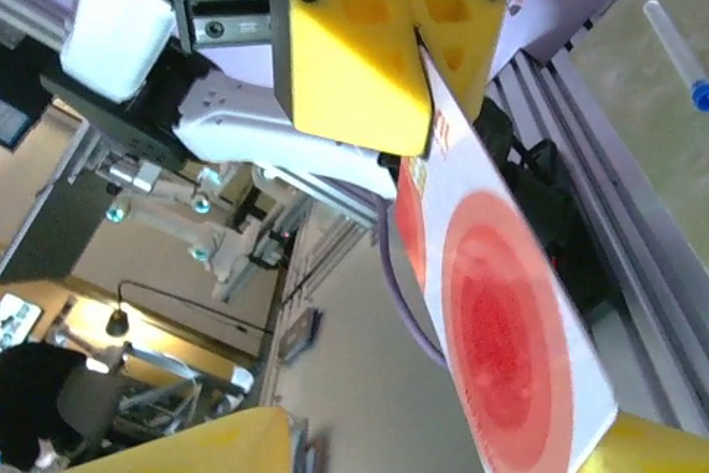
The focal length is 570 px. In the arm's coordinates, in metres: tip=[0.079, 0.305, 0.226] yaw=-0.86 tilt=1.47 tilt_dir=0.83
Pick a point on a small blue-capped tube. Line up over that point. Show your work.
Small blue-capped tube: pixel (706, 94)
Spot straight below the gripper: (494, 466)
Offset right in the picture ~ 0.070 m
Offset up in the picture ~ 0.299 m
Picture right, in the arm's axes = (cos(yaw), sin(yaw)) = (cos(-0.86), sin(-0.86)) = (0.652, -0.758)
Picture up, in the arm's axes = (-sin(yaw), cos(yaw)) = (0.758, 0.652)
Move = offset right * picture right + offset up * picture up = 0.070 * (0.652, -0.758) + 0.299 * (0.758, 0.652) = (0.272, 0.142) m
New position = tip + move = (0.079, 0.305) + (0.272, 0.142) = (0.351, 0.447) m
Distance to move = sqrt(0.272**2 + 0.142**2) = 0.307 m
Lined up before the move (within 0.02 m)? 0.307 >= 0.02, so no
